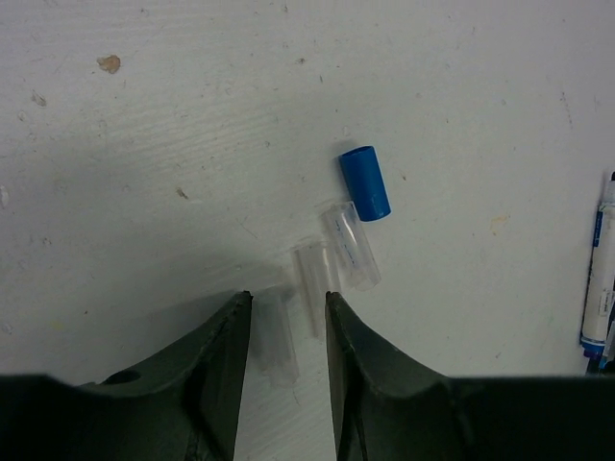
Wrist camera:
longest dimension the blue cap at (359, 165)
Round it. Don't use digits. Three centimetres
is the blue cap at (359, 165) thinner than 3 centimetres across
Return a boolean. True
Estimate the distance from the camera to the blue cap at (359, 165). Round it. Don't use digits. Sixteen centimetres
